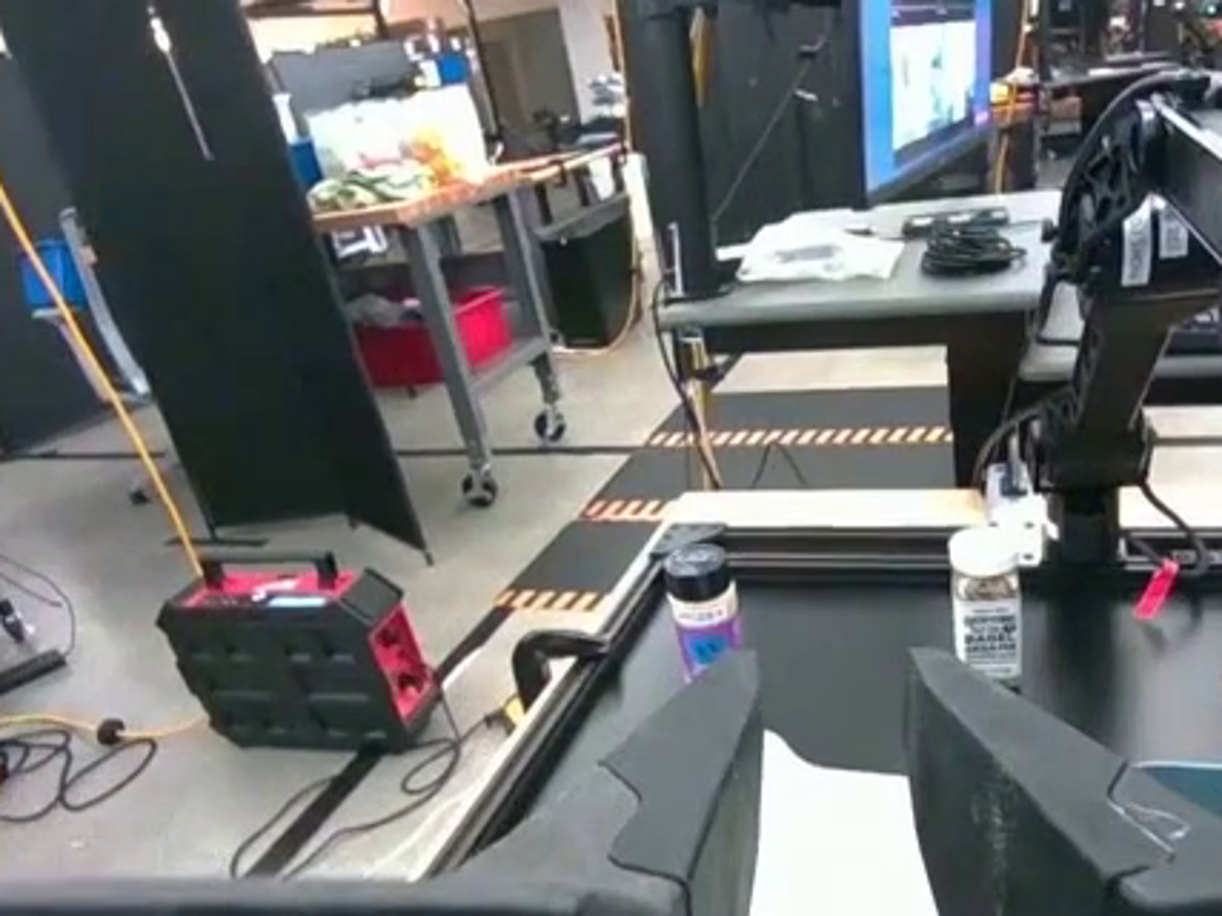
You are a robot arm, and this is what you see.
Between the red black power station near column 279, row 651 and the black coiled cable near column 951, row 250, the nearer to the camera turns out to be the black coiled cable.
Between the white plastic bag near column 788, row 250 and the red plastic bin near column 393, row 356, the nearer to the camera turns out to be the white plastic bag.
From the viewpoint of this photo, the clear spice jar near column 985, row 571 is 60.8 cm away.
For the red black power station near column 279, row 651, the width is 56.2 cm.
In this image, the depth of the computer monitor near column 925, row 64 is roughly 114.3 cm.
